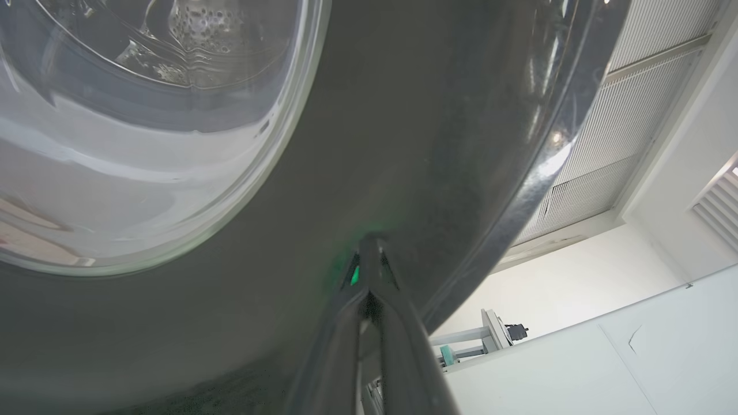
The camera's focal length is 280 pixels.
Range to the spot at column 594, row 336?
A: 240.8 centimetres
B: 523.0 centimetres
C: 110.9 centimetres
C

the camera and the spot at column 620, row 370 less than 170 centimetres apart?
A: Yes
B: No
A

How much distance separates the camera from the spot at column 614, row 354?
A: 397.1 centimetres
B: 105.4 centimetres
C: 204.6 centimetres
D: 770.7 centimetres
B

